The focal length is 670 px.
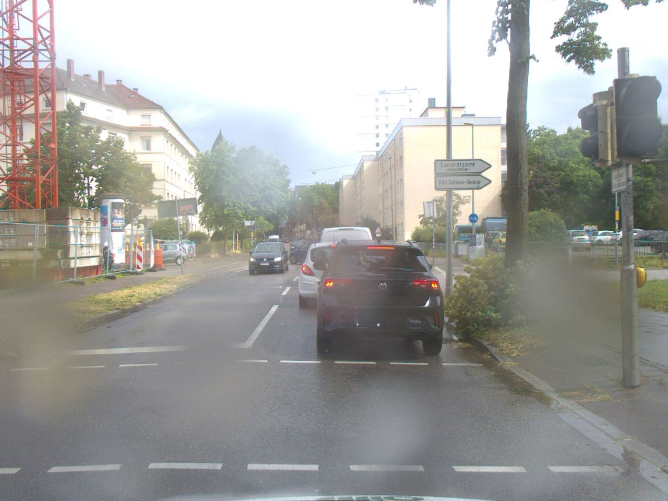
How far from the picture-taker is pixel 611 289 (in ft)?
52.9

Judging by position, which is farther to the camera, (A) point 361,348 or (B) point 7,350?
(B) point 7,350

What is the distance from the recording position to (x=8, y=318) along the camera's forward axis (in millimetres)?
12938

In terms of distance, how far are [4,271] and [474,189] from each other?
22.1 m

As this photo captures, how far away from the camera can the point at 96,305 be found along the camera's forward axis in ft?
51.3

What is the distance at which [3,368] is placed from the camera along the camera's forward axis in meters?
9.11

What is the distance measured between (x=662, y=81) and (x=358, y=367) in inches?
183

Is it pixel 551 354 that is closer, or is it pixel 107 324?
pixel 551 354

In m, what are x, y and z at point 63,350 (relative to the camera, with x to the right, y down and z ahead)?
(-4.19, 1.48, 10.46)

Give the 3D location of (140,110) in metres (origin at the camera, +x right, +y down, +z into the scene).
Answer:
(-22.40, -15.42, 77.70)

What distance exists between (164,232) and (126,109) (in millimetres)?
20873

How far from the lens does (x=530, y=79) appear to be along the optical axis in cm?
1065

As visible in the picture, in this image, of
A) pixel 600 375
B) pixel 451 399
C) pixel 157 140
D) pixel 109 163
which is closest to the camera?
pixel 600 375

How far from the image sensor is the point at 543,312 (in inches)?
415

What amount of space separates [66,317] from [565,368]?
959 cm

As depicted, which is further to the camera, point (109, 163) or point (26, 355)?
point (109, 163)

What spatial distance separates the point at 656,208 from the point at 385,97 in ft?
233

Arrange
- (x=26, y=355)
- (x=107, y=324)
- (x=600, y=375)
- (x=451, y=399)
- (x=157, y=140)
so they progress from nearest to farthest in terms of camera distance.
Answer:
(x=600, y=375) → (x=451, y=399) → (x=26, y=355) → (x=107, y=324) → (x=157, y=140)

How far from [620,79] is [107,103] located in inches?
2912

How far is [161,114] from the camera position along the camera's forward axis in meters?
79.2

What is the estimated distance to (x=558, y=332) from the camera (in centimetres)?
981

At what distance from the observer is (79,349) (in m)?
10.5

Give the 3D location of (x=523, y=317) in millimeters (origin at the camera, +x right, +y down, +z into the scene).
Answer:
(2869, 972, 10225)
